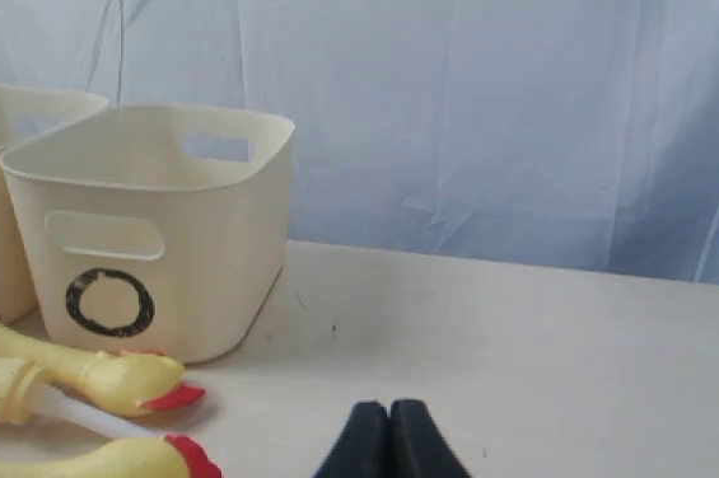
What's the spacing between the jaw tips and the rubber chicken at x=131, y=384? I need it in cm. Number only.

34.2

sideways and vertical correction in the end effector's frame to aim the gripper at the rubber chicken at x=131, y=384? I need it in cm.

16.5 to the left and 13.9 down

